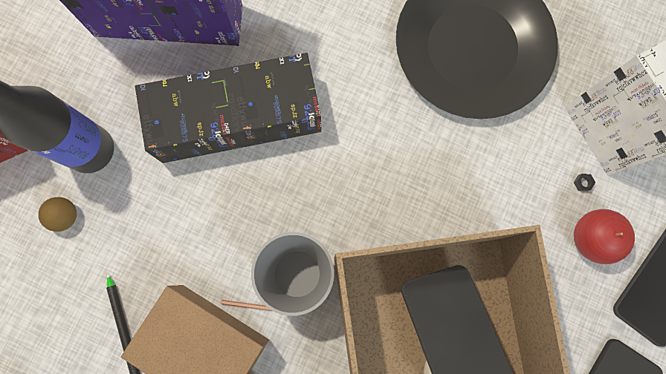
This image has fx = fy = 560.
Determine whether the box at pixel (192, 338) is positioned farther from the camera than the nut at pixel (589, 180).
no

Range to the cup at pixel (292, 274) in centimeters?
Estimated at 64 centimetres.

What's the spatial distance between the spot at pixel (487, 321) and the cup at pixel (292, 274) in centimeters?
22 centimetres

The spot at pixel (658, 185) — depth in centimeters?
That's 67 centimetres.

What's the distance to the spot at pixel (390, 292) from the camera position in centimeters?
Looks like 64 centimetres.

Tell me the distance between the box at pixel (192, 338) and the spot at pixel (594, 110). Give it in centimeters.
They're about 50 centimetres apart.

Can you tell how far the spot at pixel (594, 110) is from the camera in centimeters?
Close to 63 centimetres.

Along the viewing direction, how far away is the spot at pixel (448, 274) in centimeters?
Looks like 60 centimetres.

